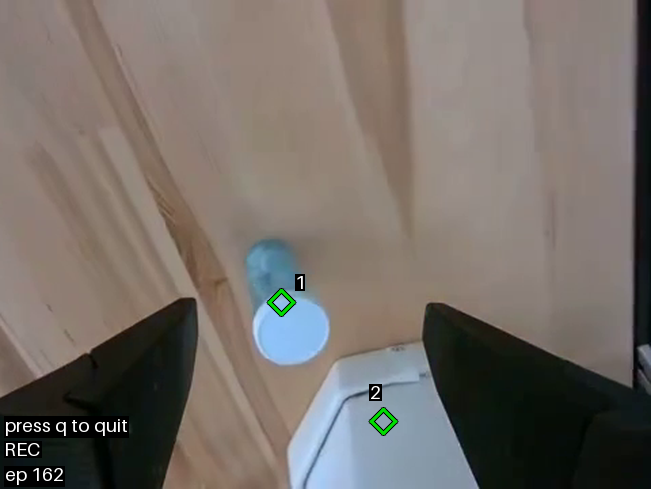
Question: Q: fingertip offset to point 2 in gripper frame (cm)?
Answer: Right by 4.0 cm; down by 9.3 cm; forward by 7.2 cm

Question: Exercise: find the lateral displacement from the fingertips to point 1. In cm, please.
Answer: Left by 0.9 cm

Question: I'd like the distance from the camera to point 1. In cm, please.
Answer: 15.6 cm

